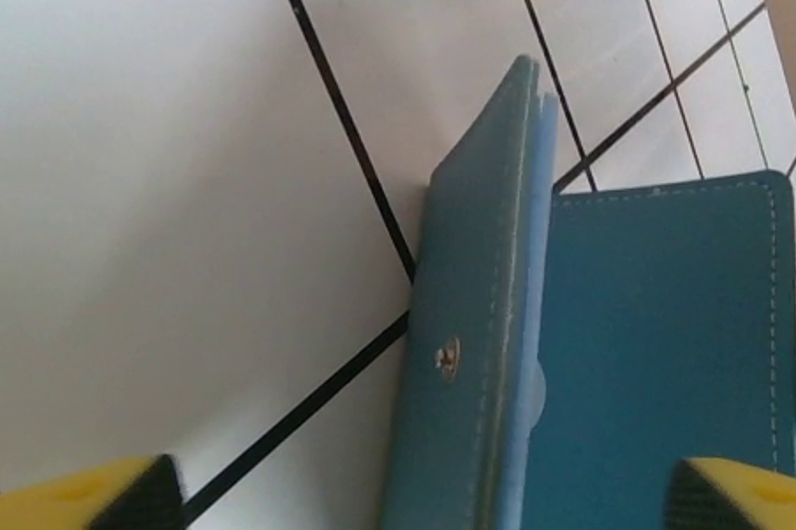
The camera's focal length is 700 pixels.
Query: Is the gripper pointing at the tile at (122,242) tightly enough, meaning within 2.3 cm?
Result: No
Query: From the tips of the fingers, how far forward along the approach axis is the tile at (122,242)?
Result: 40 mm
